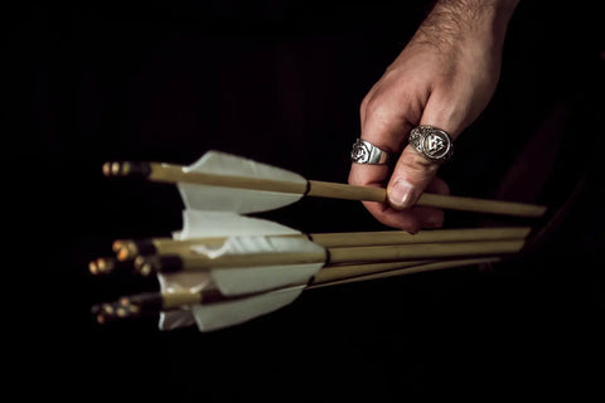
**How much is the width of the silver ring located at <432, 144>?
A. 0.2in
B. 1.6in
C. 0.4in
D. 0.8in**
D. 0.8in

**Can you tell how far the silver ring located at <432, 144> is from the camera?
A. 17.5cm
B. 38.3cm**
B. 38.3cm

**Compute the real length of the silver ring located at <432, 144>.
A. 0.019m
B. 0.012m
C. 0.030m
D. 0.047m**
C. 0.030m

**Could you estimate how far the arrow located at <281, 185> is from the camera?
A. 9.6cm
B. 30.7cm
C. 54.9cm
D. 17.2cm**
B. 30.7cm

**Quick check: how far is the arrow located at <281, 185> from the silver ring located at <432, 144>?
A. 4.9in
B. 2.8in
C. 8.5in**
A. 4.9in

